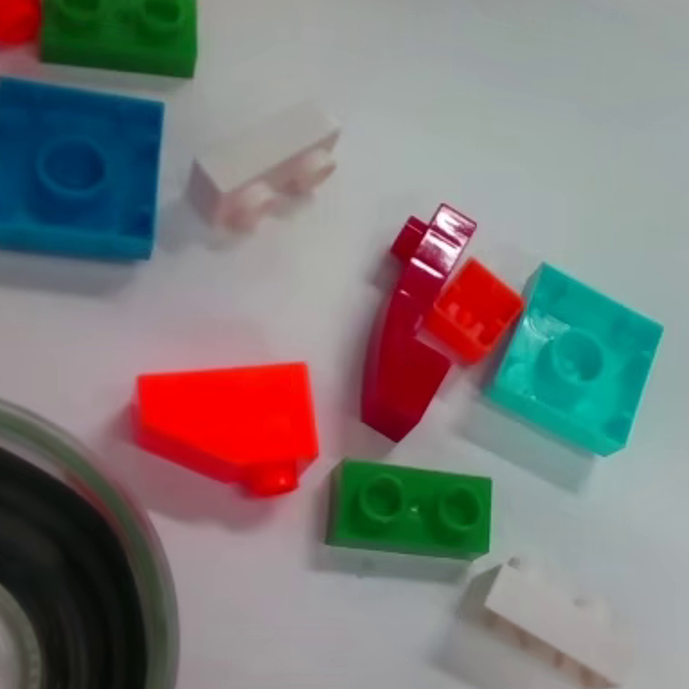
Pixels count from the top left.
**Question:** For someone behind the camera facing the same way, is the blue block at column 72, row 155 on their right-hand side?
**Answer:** No

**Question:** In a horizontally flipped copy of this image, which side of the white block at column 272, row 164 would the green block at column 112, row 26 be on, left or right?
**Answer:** Right

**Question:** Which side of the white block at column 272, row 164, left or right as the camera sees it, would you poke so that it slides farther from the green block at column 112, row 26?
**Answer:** Left

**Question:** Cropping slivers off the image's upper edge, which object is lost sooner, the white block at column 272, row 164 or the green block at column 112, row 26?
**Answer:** The green block

